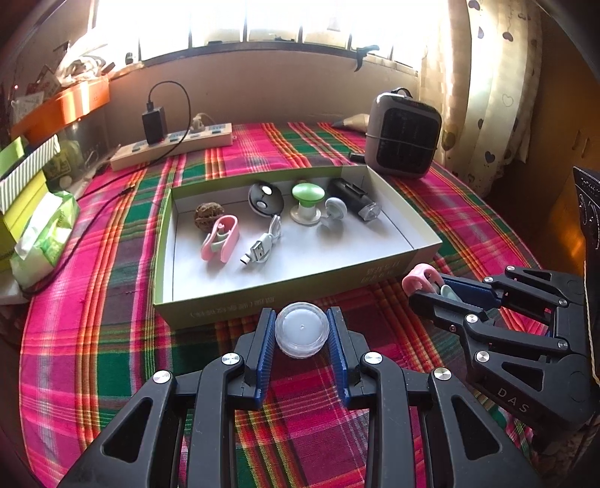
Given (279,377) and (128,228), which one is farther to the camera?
(128,228)

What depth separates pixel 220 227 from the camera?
20.0cm

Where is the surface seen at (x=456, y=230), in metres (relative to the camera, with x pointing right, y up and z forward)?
(0.214, 0.034, 0.263)

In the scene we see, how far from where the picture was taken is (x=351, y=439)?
0.110 m

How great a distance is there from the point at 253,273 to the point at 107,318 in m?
0.142

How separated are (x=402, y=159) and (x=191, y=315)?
13.55 inches

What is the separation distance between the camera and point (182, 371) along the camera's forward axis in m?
0.131

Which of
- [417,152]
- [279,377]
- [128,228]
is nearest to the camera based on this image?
[279,377]

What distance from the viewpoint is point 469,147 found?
0.637 m

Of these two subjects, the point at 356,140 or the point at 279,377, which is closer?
the point at 279,377

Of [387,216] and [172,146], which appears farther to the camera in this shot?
[172,146]

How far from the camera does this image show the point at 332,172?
10.48 inches

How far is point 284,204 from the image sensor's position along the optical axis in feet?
0.797

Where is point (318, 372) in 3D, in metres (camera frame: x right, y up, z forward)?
(0.012, -0.079, 0.141)

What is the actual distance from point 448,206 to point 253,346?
0.351 meters

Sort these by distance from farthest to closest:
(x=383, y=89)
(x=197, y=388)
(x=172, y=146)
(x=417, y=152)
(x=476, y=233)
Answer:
(x=383, y=89)
(x=172, y=146)
(x=417, y=152)
(x=476, y=233)
(x=197, y=388)

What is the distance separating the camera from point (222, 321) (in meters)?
0.159

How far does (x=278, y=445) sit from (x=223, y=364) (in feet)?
0.274

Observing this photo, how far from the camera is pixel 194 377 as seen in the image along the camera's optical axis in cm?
7.0

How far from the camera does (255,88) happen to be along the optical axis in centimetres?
46.6

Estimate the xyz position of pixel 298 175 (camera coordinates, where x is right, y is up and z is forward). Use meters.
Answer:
(-0.001, 0.092, 0.255)

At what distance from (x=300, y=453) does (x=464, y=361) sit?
0.149 meters

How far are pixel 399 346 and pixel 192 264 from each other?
18.4 centimetres
